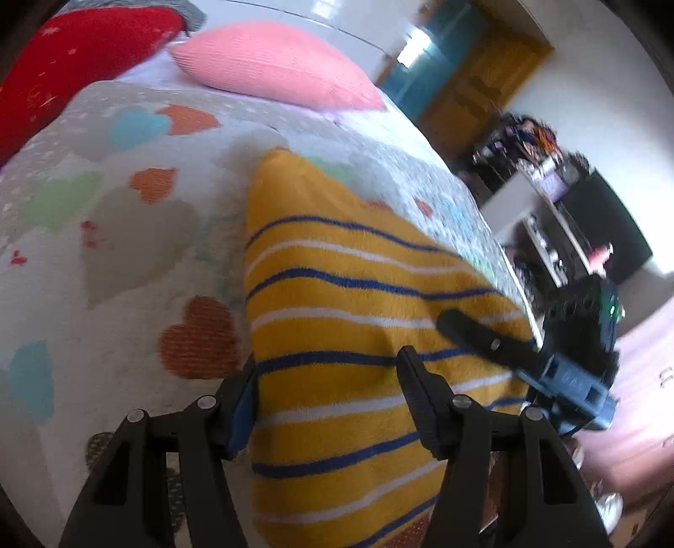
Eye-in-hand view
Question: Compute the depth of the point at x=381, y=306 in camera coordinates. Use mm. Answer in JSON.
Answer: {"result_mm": 141}

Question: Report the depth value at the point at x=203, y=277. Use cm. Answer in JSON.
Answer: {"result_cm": 18}

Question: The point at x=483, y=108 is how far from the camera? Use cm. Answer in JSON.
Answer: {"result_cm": 186}

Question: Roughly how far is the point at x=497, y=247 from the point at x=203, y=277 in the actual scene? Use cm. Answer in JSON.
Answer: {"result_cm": 57}

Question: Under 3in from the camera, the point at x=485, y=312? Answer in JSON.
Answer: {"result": false}

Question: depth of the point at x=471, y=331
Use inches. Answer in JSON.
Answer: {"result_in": 6}

